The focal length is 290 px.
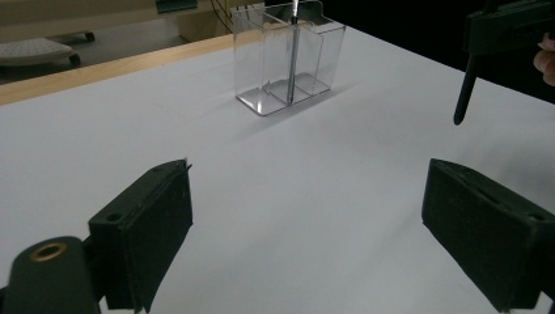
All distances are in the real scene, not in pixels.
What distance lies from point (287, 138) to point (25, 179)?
9.43 inches

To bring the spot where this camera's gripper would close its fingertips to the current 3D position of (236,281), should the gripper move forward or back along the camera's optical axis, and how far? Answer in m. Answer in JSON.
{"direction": "forward", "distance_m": 0.078}

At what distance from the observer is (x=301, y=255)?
21.0 cm

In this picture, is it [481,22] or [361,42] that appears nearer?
[481,22]

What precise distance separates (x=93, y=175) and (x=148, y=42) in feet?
6.34

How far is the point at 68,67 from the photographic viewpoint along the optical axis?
5.088 ft

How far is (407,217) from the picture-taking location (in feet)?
0.80

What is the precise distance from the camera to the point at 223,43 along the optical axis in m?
0.53

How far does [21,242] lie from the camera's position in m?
0.20

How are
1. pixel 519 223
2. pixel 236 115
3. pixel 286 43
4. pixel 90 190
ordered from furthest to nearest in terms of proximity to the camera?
1. pixel 236 115
2. pixel 286 43
3. pixel 90 190
4. pixel 519 223

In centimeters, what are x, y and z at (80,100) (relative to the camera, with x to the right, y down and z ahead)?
(-23.2, -6.7, 33.0)

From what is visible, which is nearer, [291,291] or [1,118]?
[291,291]

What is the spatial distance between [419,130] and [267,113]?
18.4 centimetres

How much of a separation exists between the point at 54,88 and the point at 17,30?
3.526 feet

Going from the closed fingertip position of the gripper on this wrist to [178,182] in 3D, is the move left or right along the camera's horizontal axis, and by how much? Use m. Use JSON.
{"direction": "left", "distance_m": 0.039}

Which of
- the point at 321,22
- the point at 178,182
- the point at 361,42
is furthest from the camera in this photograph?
the point at 361,42

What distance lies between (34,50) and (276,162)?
180.4cm

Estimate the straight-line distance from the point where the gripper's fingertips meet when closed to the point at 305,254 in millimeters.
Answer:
117

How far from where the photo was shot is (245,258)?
0.20 metres

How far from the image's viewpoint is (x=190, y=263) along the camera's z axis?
0.20 metres

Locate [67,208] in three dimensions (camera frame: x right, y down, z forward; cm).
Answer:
(-16.7, 4.1, 22.3)

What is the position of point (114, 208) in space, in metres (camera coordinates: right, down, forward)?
(-0.038, 0.012, 0.065)

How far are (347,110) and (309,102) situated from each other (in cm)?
4.9

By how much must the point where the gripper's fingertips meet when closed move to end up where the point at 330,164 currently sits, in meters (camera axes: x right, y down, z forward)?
(0.043, 0.000, 0.172)

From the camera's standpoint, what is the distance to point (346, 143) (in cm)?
31.2

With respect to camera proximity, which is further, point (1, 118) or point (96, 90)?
point (96, 90)

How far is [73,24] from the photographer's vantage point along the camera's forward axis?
118.9 centimetres
